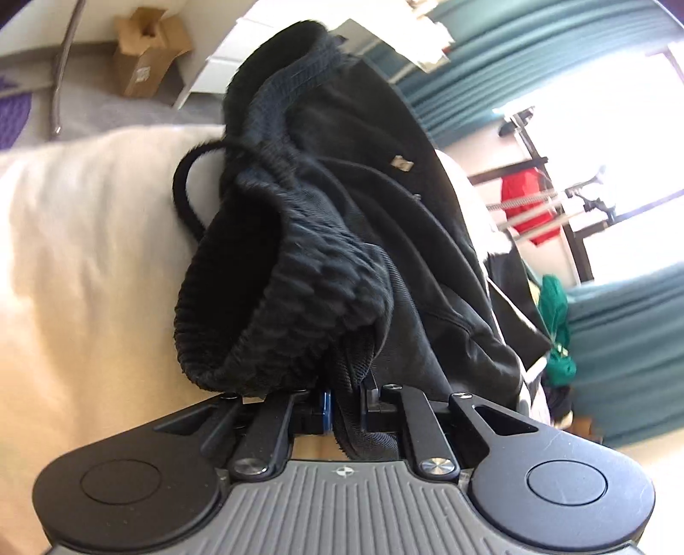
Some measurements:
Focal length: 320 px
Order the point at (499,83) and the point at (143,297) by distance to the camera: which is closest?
The point at (143,297)
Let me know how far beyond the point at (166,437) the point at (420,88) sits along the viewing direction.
1525 millimeters
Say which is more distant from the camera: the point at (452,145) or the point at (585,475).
The point at (452,145)
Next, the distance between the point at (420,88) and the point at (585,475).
2059 millimeters
